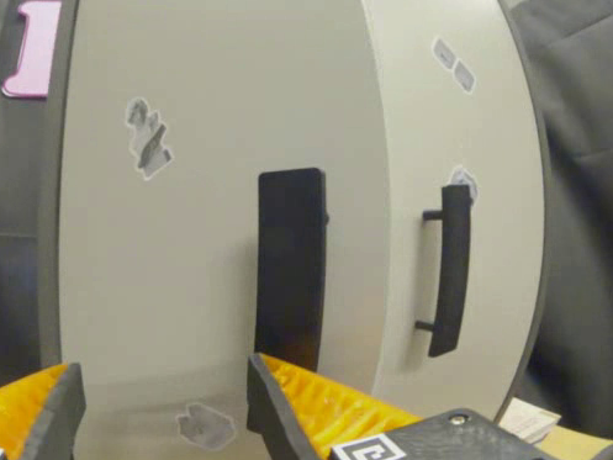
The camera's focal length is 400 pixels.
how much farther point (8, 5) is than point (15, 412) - 23in
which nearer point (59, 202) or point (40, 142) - Point (59, 202)
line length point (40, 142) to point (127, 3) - 24in
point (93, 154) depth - 10in
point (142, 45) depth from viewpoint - 10in
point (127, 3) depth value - 10in
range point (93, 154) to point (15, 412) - 9in
